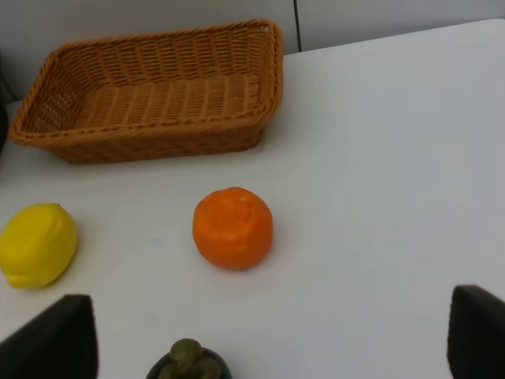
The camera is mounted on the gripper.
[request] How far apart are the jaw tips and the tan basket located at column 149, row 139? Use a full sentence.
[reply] The straight-line distance between the gripper tips and the tan basket is 40.2 cm.
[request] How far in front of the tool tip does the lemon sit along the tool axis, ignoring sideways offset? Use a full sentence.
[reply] The forward distance from the fingertips along the approach axis to the lemon is 28.8 cm.
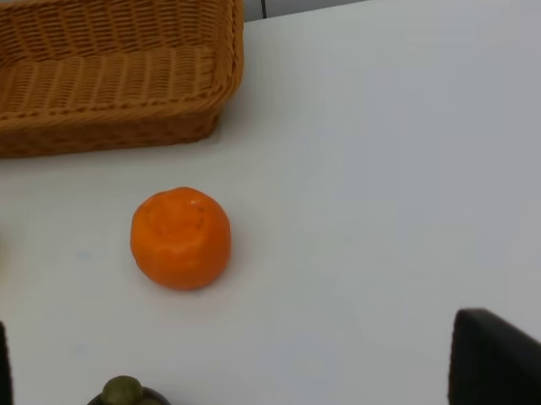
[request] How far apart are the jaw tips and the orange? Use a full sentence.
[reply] The straight-line distance between the gripper tips and the orange is 29.7 cm.
